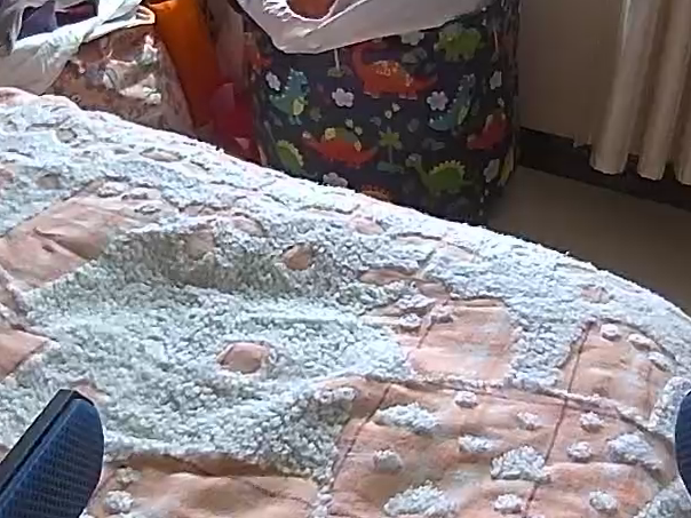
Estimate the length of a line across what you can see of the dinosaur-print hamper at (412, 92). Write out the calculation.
True size ≈ 48.2 cm
Edge pixels: (254, 92), (517, 92)
Size in pixels = 517 − 254 = 263 px
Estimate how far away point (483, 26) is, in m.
1.126
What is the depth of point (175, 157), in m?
0.444
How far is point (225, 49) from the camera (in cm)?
163.0
